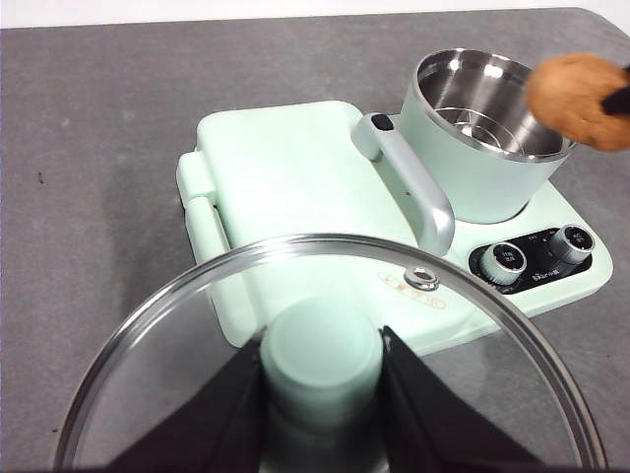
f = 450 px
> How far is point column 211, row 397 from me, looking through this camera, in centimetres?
Approx. 8.6 cm.
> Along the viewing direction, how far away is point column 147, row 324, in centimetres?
Approx. 16.6 cm.
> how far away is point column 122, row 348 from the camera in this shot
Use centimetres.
Approx. 15.9 cm.
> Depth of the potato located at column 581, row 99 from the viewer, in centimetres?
Approx. 30.3 cm.
